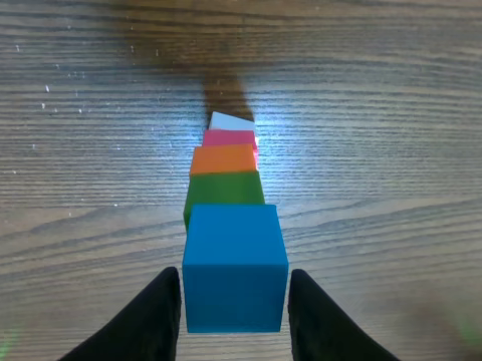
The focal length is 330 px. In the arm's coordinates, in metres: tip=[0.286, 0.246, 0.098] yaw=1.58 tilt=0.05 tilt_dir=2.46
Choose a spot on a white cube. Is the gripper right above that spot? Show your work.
White cube: at (231, 121)
Where the gripper would land: (236, 284)
Error right in the picture ≈ -0.002 m
Error up in the picture ≈ 0.020 m
Picture right, in the arm's axes = (cos(yaw), sin(yaw)) = (cos(1.58), sin(1.58)) = (-0.009, 1.000)
Picture up, in the arm's axes = (-sin(yaw), cos(yaw)) = (-1.000, -0.009)
Move = error right × picture right + error up × picture up = -0.002 × (-0.009, 1.000) + 0.020 × (-1.000, -0.009) = (-0.020, -0.002) m
Goal = tip + move = (0.286, 0.246) + (-0.020, -0.002) = (0.266, 0.244) m
Length of the move = √((-0.020)² + (-0.002)²) = 0.02010 m
Lined up (within 0.02 m)? 0.02010 ≥ 0.02, so no
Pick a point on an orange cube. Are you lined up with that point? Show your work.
Orange cube: at (223, 158)
Where the gripper would land: (236, 284)
Error right in the picture ≈ -0.006 m
Error up in the picture ≈ 0.022 m
Picture right, in the arm's axes = (cos(yaw), sin(yaw)) = (cos(1.58), sin(1.58)) = (-0.009, 1.000)
Picture up, in the arm's axes = (-sin(yaw), cos(yaw)) = (-1.000, -0.009)
Move = error right × picture right + error up × picture up = -0.006 × (-0.009, 1.000) + 0.022 × (-1.000, -0.009) = (-0.022, -0.006) m
Goal = tip + move = (0.286, 0.246) + (-0.022, -0.006) = (0.264, 0.240) m
Length of the move = √((-0.022)² + (-0.006)²) = 0.023 m
Lined up (within 0.02 m)? 0.023 ≥ 0.02, so no
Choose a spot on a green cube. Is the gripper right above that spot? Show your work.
Green cube: at (224, 189)
Where the gripper would land: (236, 284)
Error right in the picture ≈ -0.005 m
Error up in the picture ≈ 0.018 m
Picture right, in the arm's axes = (cos(yaw), sin(yaw)) = (cos(1.58), sin(1.58)) = (-0.009, 1.000)
Picture up, in the arm's axes = (-sin(yaw), cos(yaw)) = (-1.000, -0.009)
Move = error right × picture right + error up × picture up = -0.005 × (-0.009, 1.000) + 0.018 × (-1.000, -0.009) = (-0.018, -0.005) m
Goal = tip + move = (0.286, 0.246) + (-0.018, -0.005) = (0.268, 0.241) m
Length of the move = √((-0.018)² + (-0.005)²) = 0.019 m
Lined up (within 0.02 m)? 0.019 < 0.02, so yes
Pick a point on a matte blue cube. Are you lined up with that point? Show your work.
Matte blue cube: at (234, 266)
Where the gripper would land: (236, 284)
Error right in the picture ≈ -0.002 m
Error up in the picture ≈ 0.018 m
Picture right, in the arm's axes = (cos(yaw), sin(yaw)) = (cos(1.58), sin(1.58)) = (-0.009, 1.000)
Picture up, in the arm's axes = (-sin(yaw), cos(yaw)) = (-1.000, -0.009)
Move = error right × picture right + error up × picture up = -0.002 × (-0.009, 1.000) + 0.018 × (-1.000, -0.009) = (-0.018, -0.002) m
Goal = tip + move = (0.286, 0.246) + (-0.018, -0.002) = (0.268, 0.244) m
Length of the move = √((-0.018)² + (-0.002)²) = 0.018 m
Lined up (within 0.02 m)? 0.018 < 0.02, so yes
